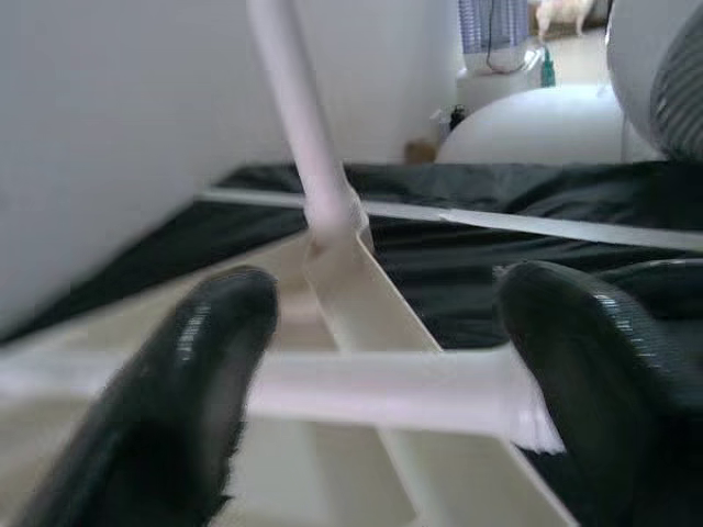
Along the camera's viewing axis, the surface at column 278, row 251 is 41.9 centimetres out.
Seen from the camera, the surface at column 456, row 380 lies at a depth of 20.7 centimetres.
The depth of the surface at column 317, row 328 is 33.4 centimetres.
